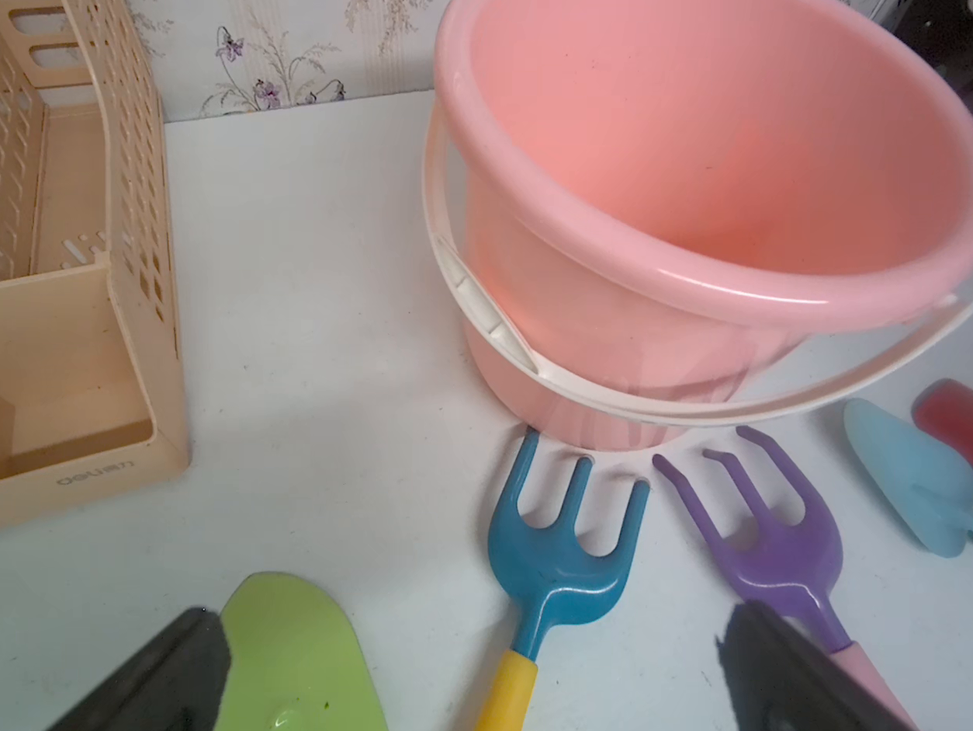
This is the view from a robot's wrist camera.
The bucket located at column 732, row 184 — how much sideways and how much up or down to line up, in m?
0.151 m right; 0.021 m up.
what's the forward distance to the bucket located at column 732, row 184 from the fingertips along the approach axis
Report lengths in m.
About 0.250 m.
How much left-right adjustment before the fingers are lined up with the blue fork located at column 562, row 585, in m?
0.040 m right.
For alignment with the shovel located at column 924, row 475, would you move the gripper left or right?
Right.
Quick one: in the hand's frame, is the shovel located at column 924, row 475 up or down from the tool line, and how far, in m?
0.129 m down.
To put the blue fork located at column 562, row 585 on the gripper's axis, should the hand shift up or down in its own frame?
Down.
